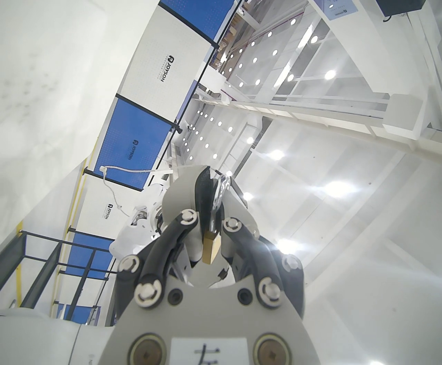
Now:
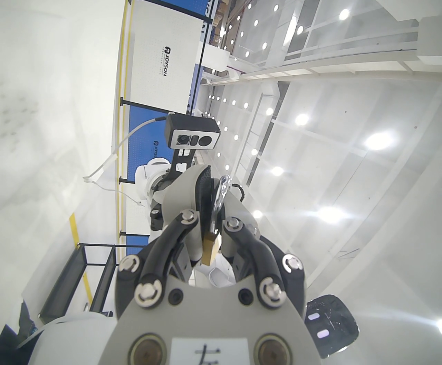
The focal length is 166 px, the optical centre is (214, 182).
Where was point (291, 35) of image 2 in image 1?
[282, 80]
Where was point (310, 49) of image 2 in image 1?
[295, 96]
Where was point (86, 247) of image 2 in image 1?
[28, 237]
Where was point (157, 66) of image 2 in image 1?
[156, 70]
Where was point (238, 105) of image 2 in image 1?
[223, 127]
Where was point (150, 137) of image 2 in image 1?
[130, 134]
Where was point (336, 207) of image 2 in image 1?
[293, 240]
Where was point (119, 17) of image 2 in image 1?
[146, 23]
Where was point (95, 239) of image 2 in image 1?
[40, 230]
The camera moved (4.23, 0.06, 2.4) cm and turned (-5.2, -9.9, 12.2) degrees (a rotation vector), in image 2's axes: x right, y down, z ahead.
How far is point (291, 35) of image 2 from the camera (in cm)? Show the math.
In image 1: (282, 80)
Lens distortion: too large to triangulate
Estimated depth ≈ 748.6 cm
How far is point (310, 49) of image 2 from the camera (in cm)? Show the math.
In image 1: (295, 96)
Lens distortion: too large to triangulate
Estimated depth ≈ 669.0 cm
